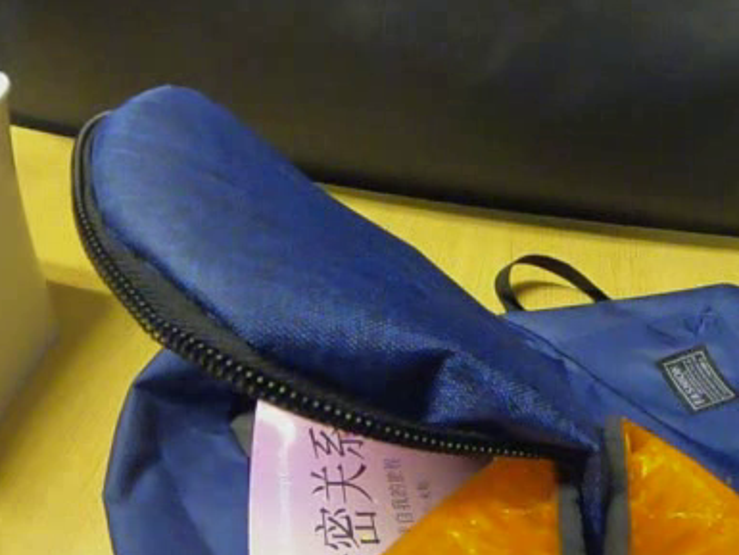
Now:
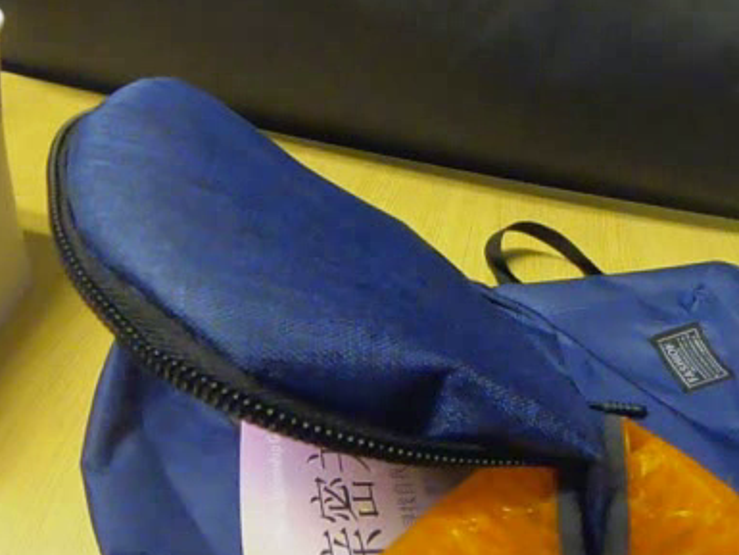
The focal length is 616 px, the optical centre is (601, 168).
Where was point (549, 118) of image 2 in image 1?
[554, 149]
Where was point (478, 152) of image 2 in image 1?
[489, 188]
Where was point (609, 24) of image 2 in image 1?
[604, 52]
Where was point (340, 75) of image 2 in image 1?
[346, 119]
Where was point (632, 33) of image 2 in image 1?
[628, 60]
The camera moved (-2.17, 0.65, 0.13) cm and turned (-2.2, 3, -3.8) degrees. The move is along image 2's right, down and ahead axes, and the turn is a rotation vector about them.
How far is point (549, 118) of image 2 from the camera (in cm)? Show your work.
In image 1: (554, 149)
Lens distortion: small
Corrected for the turn = (554, 149) rotated by (2.2, -3, 3.8) degrees = (523, 121)
Parallax in x = 523 − 549 = -26 px
Pixels from centre = 523 − 601 = -78 px
Depth = (focal length × move right − pixels from centre × move ahead) ÷ parallax = (616 × (-2.17) − (-78) × 0.13) ÷ (-26) = (-1336.72 − (-10.14)) ÷ (-26) = -1326.58 ÷ (-26) = 51.0 cm
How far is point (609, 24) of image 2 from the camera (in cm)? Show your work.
In image 1: (604, 52)
Lens distortion: too large to triangulate
Depth ≈ 47.6 cm
